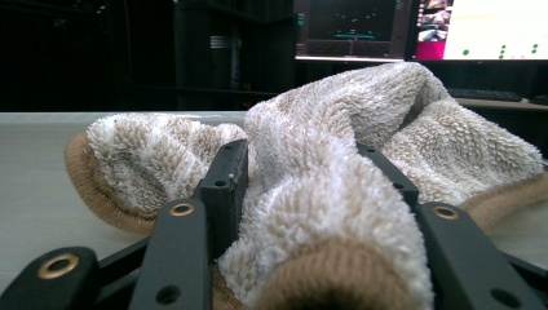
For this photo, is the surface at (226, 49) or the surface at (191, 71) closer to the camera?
The surface at (191, 71).
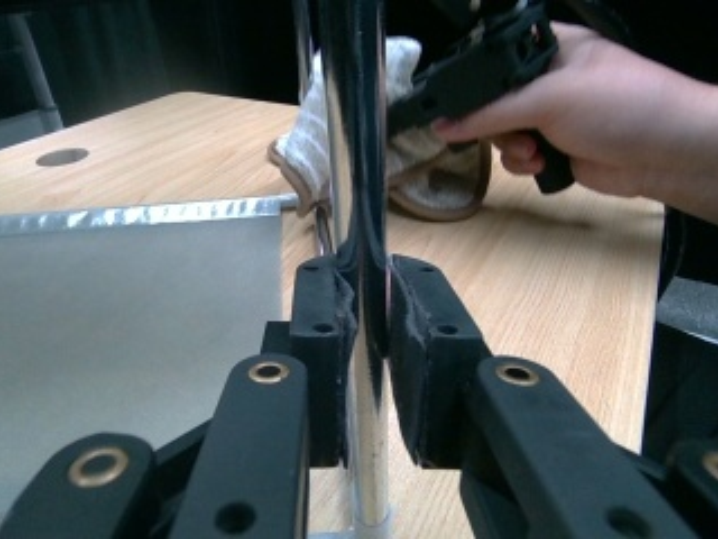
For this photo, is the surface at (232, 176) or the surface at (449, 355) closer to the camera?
The surface at (449, 355).
